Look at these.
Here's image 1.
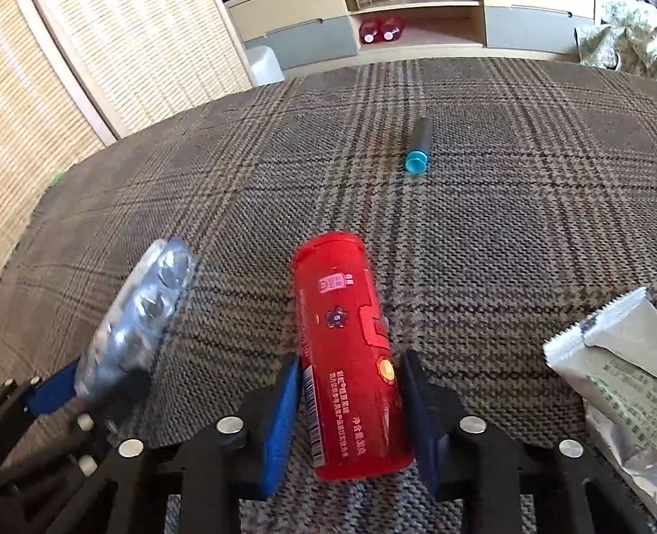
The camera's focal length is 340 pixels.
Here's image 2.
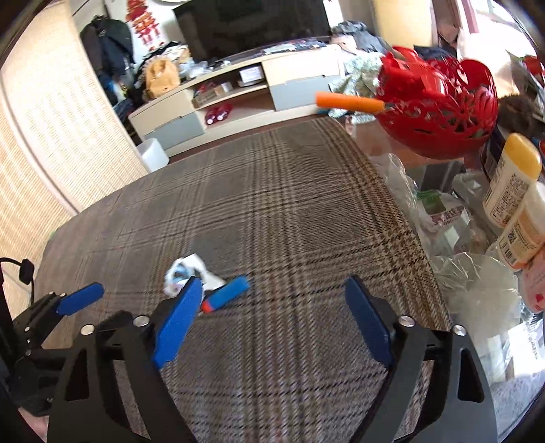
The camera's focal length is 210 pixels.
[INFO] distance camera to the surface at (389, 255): 15.4 centimetres
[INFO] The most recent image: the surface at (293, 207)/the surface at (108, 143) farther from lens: The surface at (108, 143)
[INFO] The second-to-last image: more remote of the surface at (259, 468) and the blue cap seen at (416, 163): The blue cap seen at (416, 163)
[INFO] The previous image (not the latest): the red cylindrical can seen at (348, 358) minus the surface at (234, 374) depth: -3.7 centimetres
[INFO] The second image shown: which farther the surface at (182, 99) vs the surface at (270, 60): The surface at (182, 99)
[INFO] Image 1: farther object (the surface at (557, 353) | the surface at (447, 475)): The surface at (557, 353)
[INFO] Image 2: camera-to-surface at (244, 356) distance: 13.4 centimetres
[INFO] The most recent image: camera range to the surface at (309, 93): 110.8 centimetres
